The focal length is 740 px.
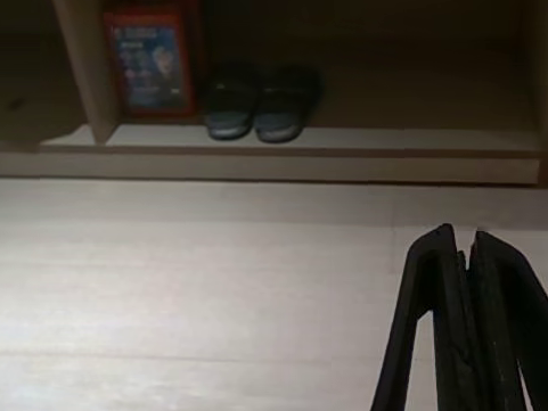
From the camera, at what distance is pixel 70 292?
1188 millimetres

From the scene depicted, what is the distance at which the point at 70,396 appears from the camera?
39.71 inches

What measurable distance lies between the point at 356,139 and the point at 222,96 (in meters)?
0.277

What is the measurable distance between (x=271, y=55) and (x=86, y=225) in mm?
577

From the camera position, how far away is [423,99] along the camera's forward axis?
56.61 inches

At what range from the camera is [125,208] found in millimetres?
1355

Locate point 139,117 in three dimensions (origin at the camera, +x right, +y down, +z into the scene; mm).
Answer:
(-243, -162, 1477)

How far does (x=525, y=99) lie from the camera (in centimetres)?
140.0

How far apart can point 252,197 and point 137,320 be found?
1.098 feet

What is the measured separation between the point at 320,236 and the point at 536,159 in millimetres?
407

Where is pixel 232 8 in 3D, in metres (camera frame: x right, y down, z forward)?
(-0.081, -0.437, 1.738)

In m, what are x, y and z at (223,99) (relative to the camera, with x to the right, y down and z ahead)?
(-0.085, -0.195, 1.440)

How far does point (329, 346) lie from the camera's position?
1.025m

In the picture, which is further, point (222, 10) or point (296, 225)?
point (222, 10)

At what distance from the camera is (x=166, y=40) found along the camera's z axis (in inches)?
54.97

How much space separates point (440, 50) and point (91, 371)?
1.004 m

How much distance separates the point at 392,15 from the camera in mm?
1675

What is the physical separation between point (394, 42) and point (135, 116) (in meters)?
0.588

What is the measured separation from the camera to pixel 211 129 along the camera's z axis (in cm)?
139.3

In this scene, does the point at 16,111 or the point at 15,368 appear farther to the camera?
the point at 16,111
